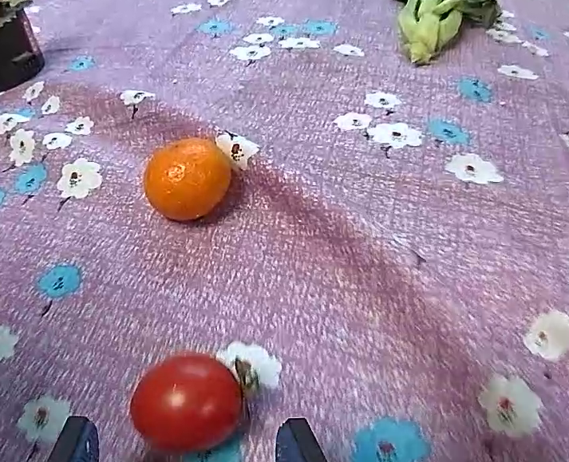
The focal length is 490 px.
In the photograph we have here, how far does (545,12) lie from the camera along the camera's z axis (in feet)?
1.27

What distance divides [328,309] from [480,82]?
0.648 feet

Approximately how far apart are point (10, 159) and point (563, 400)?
0.968 ft

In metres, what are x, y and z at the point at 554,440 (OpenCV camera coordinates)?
(0.080, 0.054, 0.116)

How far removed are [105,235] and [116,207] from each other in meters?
0.02

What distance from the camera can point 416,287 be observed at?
158mm

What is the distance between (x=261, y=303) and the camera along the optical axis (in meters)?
0.18

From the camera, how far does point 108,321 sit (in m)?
0.17

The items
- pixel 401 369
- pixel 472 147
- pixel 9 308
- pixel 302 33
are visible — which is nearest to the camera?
pixel 401 369

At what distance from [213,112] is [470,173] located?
0.452ft

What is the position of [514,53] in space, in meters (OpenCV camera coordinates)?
(0.174, -0.134, 0.321)

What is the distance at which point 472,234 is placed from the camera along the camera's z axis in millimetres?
193

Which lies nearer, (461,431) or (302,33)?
(461,431)

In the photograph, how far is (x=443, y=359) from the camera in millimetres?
147

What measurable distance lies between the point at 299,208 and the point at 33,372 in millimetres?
120

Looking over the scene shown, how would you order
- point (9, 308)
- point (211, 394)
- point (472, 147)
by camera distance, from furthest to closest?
1. point (472, 147)
2. point (9, 308)
3. point (211, 394)

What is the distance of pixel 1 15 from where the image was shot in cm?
30.9

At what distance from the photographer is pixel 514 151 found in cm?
23.6

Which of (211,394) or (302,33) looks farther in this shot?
(302,33)

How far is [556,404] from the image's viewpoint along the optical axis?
0.14m

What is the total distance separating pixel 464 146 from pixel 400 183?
5.0cm

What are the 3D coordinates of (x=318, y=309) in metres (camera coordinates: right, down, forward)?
(0.012, 0.028, 0.173)

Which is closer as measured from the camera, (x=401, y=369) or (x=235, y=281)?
(x=401, y=369)
